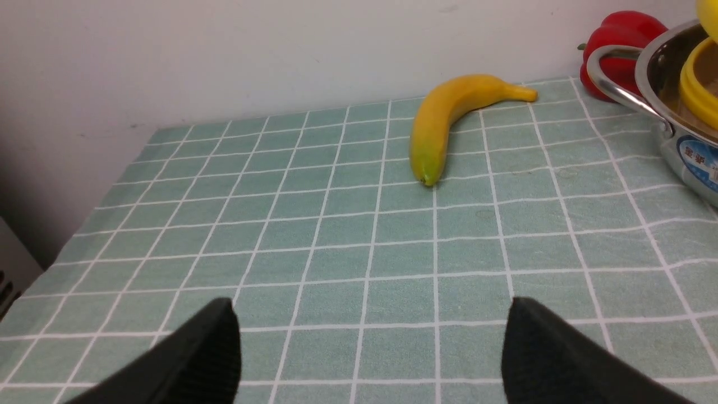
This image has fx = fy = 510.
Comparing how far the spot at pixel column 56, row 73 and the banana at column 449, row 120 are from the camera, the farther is the spot at pixel column 56, row 73.
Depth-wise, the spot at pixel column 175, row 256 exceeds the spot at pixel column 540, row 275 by 9.2 cm.
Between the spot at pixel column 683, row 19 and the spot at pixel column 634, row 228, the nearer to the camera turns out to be the spot at pixel column 634, row 228.
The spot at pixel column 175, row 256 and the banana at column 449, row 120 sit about 26.5 cm from each other.
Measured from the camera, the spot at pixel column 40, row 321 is 38.5 cm away.
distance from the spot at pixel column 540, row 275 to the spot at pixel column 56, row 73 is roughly 58.3 cm
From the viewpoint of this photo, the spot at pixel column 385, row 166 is 46.7 cm away.
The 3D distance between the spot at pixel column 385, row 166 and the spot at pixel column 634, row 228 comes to 21.0 cm.
